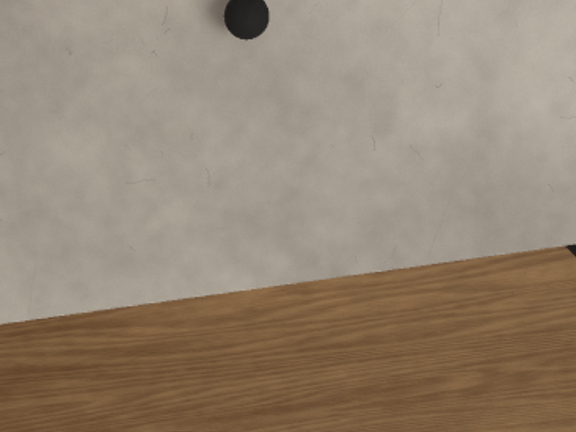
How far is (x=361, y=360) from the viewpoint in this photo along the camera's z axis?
62.80 inches

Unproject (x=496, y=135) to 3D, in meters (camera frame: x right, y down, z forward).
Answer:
(0.125, -0.048, 0.430)

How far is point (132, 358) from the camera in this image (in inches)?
61.44

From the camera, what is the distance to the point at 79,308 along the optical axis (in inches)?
17.98

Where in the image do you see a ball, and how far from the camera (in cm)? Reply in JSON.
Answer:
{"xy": [247, 16], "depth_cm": 37.0}

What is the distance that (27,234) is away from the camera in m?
0.435

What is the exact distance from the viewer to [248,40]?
1.310 ft

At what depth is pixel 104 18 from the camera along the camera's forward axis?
389 millimetres

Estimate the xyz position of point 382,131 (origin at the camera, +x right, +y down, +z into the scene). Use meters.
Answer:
(0.056, -0.051, 0.424)

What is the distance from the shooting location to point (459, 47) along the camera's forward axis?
16.10 inches

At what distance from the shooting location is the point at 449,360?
1.608 metres

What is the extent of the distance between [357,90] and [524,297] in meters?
1.262

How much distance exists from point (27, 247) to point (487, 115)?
0.976 feet
